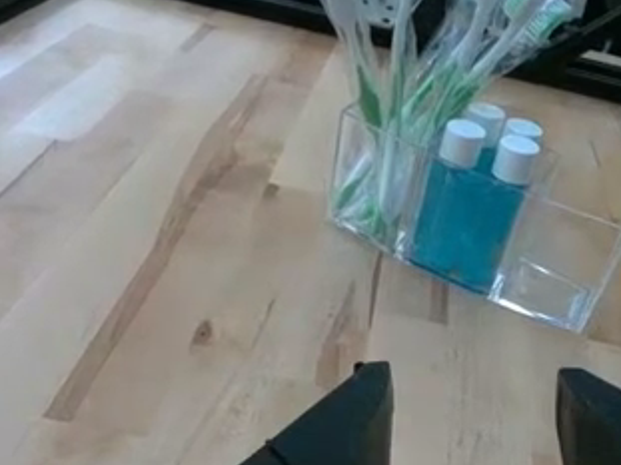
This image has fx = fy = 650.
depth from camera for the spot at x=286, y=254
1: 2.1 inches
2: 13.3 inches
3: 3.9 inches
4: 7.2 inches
2
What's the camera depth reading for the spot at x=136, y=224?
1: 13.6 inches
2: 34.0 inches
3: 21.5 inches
1
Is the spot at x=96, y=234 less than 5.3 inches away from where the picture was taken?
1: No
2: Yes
1
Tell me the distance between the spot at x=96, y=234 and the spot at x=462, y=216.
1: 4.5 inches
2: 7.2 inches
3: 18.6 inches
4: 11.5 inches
2
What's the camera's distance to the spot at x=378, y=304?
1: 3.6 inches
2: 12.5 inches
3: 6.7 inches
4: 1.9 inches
2
